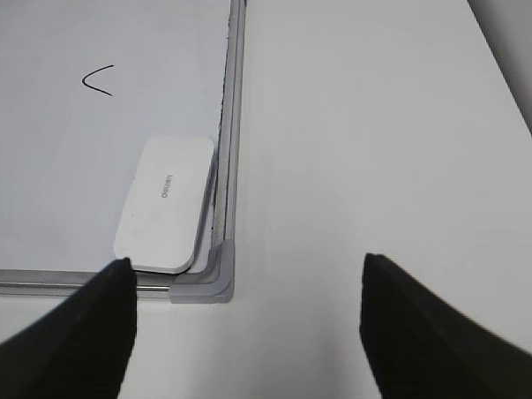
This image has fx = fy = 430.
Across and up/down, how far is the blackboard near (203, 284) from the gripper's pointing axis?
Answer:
31 millimetres to the left and 126 millimetres down
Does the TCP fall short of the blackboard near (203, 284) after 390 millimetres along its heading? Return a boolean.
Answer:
false
